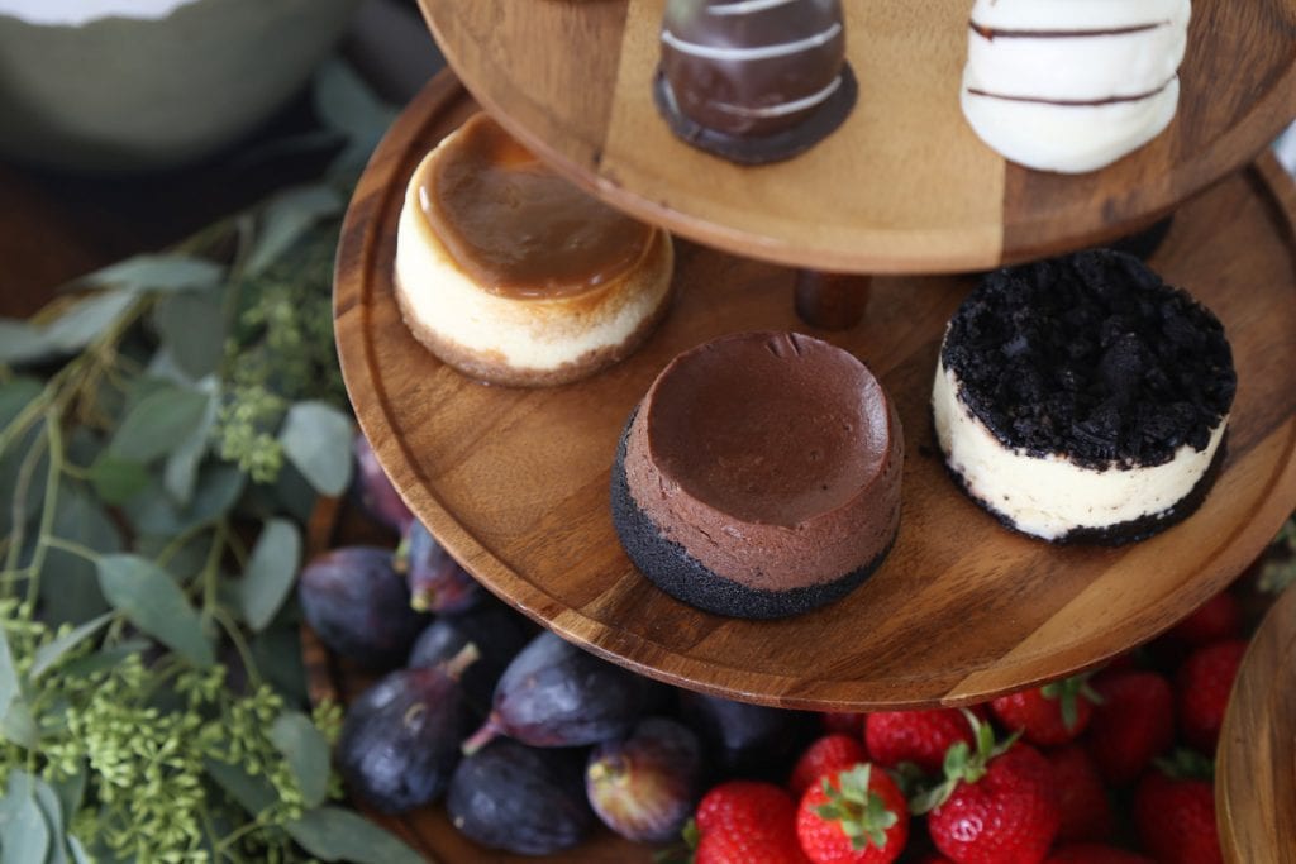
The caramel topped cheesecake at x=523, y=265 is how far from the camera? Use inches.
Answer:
21.7
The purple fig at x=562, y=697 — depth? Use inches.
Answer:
23.6
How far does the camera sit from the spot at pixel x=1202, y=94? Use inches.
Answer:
18.4
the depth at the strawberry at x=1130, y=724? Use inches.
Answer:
24.6
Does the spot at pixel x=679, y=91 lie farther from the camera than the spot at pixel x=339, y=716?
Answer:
no
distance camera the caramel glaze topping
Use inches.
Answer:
22.1
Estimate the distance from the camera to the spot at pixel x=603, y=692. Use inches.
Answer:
23.7
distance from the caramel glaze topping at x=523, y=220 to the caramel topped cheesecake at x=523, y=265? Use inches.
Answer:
0.6
